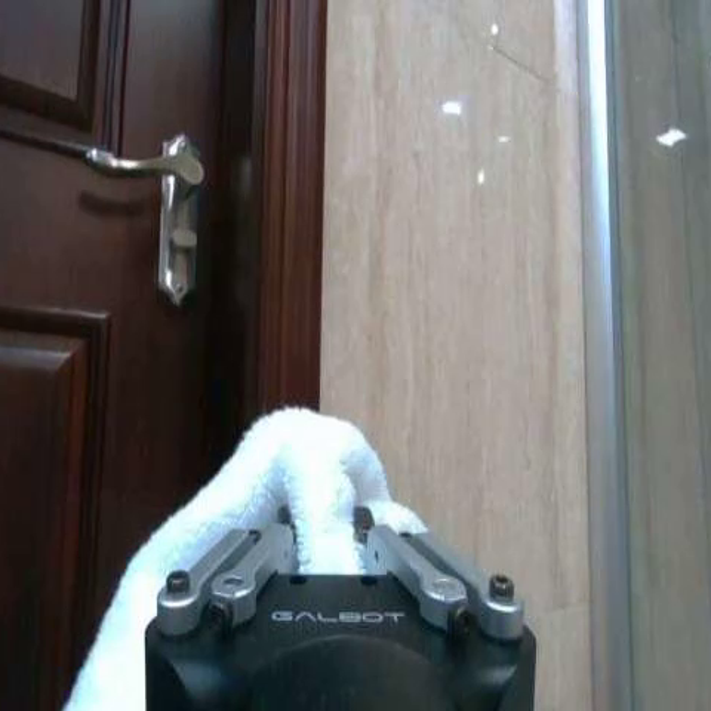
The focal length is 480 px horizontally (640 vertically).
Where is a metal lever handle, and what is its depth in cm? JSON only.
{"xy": [181, 166], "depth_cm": 51.1}
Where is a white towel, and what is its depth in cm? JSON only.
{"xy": [310, 462], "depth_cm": 20.5}
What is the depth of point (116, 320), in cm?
51.3
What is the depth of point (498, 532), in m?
0.62
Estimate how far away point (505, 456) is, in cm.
64.0
